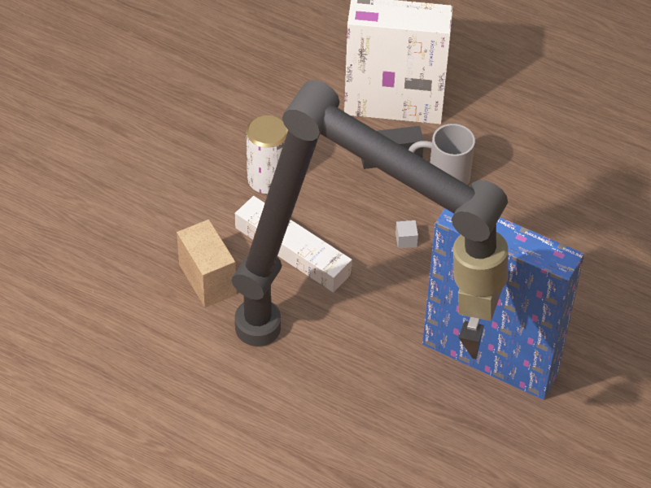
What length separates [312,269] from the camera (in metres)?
2.764

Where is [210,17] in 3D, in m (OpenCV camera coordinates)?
(-0.198, -0.389, 3.120)

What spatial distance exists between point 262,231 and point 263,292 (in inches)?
5.03

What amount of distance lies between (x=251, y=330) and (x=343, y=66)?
586mm

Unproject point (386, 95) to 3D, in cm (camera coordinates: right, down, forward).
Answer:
(9.9, -24.0, 294.0)

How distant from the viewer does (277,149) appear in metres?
2.799

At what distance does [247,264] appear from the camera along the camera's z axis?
101.59 inches

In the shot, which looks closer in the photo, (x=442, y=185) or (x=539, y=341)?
(x=442, y=185)

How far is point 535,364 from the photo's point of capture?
8.533ft

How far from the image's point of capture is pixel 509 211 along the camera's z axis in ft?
9.422

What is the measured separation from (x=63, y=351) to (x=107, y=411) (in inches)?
4.98

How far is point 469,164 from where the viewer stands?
9.388 ft

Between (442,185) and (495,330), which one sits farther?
(495,330)

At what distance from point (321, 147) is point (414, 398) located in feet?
1.637

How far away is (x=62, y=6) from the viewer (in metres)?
3.131

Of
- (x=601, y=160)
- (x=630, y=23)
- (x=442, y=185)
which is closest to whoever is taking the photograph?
(x=442, y=185)

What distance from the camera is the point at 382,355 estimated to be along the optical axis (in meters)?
2.699
